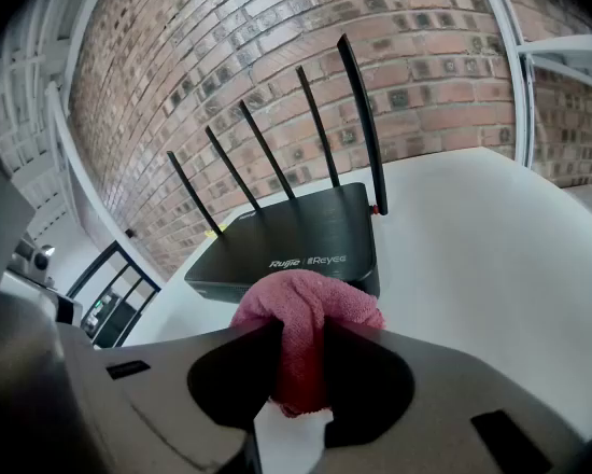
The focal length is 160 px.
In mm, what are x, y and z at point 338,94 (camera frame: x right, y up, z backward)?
(99, 345, -310)

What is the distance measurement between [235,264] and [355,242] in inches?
5.44

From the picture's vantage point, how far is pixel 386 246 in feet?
0.57

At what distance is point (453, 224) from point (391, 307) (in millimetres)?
135

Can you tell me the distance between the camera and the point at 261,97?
35.8cm

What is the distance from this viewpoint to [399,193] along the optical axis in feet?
0.80

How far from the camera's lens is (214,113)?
0.41 m

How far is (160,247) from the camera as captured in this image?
1121 millimetres

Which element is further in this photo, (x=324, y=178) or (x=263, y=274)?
(x=324, y=178)

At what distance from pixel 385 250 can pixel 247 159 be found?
1.609 ft

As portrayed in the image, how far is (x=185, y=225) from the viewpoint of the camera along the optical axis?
2.681 feet

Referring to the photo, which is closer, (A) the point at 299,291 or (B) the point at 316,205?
(A) the point at 299,291

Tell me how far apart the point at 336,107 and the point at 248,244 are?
38.5 cm

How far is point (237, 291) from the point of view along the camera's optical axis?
6.47 inches

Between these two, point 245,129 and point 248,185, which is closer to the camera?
point 245,129

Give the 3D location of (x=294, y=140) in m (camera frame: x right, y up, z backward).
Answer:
(-0.006, 0.268, -0.415)

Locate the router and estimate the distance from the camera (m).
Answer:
(293,241), 0.174 m

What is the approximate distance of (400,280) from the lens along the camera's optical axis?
13.5 cm
